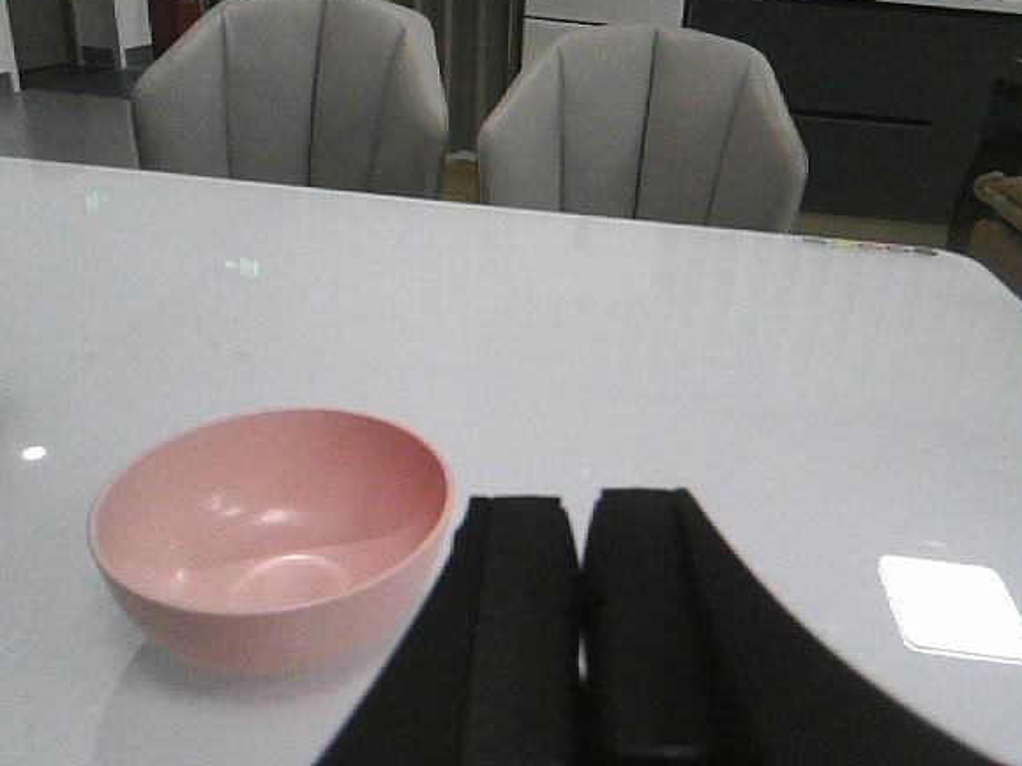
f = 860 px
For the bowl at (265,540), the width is thirteen centimetres.
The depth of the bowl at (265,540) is thirty-nine centimetres.
